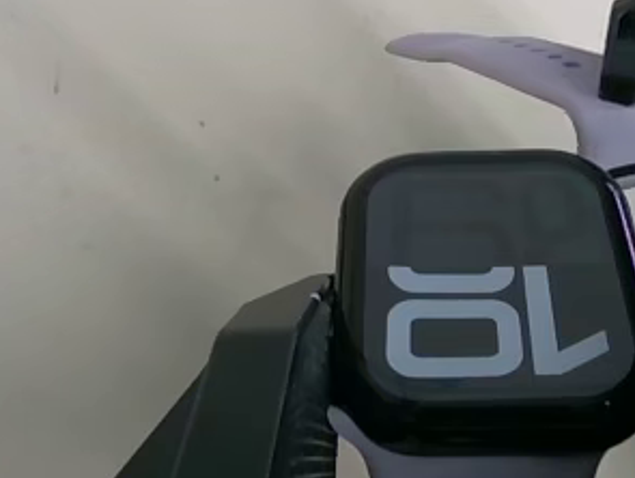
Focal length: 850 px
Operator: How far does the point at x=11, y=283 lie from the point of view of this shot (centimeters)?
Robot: Looks like 17.4 centimeters.
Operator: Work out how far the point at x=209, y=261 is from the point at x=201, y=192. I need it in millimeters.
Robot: That's roughly 20 millimeters.
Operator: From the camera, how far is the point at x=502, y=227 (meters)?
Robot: That's 0.099 meters.
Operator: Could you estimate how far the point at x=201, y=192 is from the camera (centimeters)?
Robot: The point at x=201, y=192 sits about 21.9 centimeters away.
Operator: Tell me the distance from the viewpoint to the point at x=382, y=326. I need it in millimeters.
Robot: The point at x=382, y=326 sits about 90 millimeters away.
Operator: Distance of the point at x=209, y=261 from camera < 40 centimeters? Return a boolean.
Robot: True
